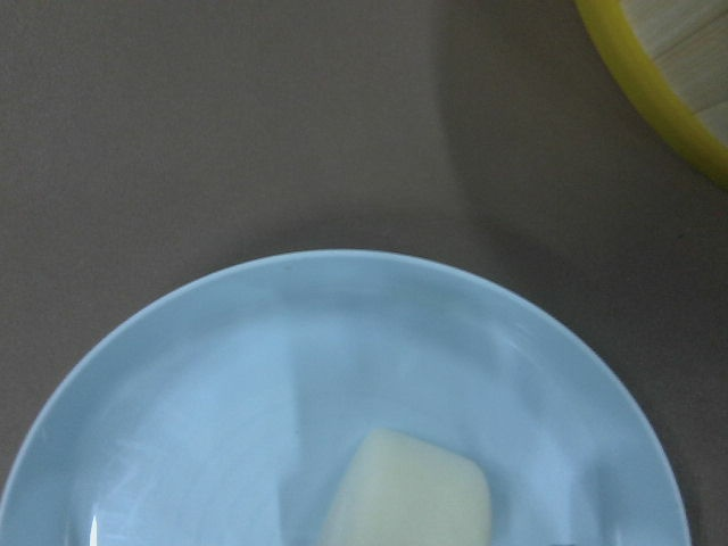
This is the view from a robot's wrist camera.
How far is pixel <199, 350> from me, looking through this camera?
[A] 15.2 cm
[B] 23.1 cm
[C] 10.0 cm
A
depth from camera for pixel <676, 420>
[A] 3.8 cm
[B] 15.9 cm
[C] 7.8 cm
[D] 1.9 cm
B
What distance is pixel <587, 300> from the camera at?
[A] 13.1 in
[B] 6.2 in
B
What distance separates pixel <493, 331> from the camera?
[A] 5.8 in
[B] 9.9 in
A
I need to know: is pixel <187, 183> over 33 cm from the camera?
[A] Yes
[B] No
B
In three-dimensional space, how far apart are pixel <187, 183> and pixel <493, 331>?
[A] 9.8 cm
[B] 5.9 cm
A
